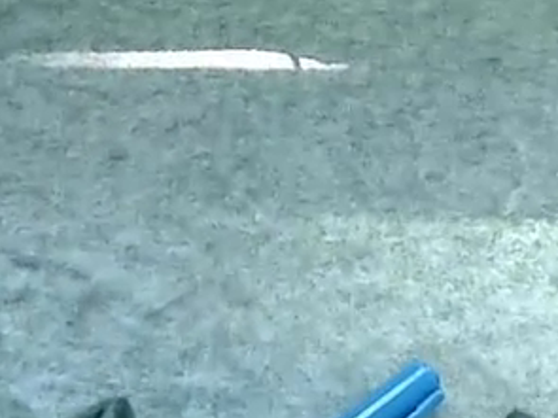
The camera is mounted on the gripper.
- For pixel <48, 8> and pixel <248, 398>, whose distance to the camera is larger?
A. pixel <48, 8>
B. pixel <248, 398>
- A
- Let me know the depth of pixel <386, 260>.
A. 14 cm
B. 26 cm
C. 47 cm
- B
- distance pixel <386, 260> and pixel <297, 296>
A. 8 cm
B. 3 cm
C. 5 cm
- B
- closer to camera: pixel <541, 233> or pixel <72, 69>?
A. pixel <72, 69>
B. pixel <541, 233>
- B
